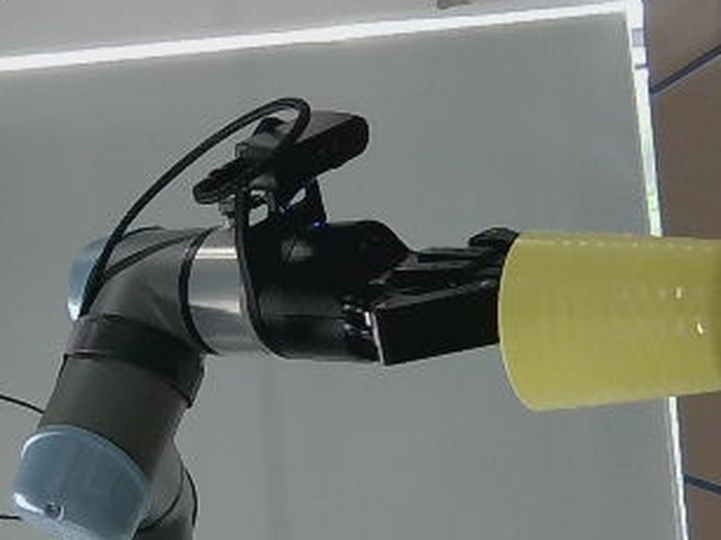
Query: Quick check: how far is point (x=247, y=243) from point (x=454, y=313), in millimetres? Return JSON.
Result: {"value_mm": 128}
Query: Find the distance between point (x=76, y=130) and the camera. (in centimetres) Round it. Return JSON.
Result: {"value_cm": 237}
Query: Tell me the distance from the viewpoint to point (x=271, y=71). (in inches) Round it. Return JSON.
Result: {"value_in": 94}
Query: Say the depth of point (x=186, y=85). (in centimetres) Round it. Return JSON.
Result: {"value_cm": 238}
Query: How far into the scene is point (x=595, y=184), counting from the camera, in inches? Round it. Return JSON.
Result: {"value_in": 95}
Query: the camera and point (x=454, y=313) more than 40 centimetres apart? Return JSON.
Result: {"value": true}
